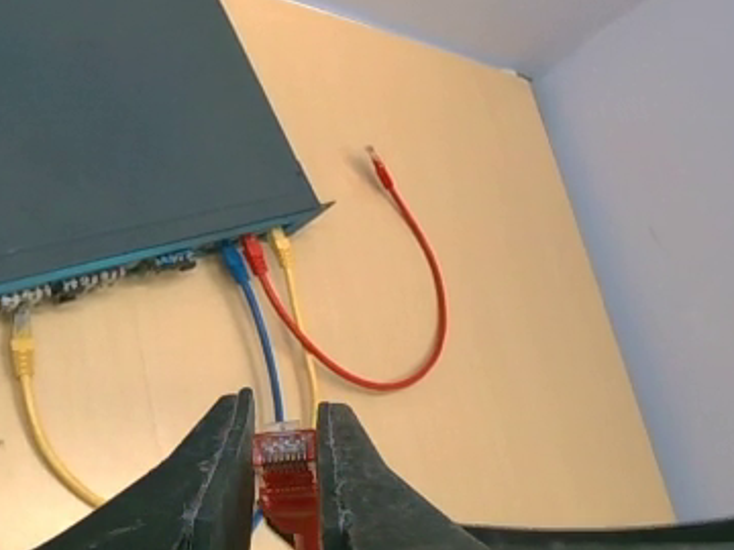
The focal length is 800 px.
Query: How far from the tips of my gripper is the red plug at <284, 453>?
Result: 8 mm
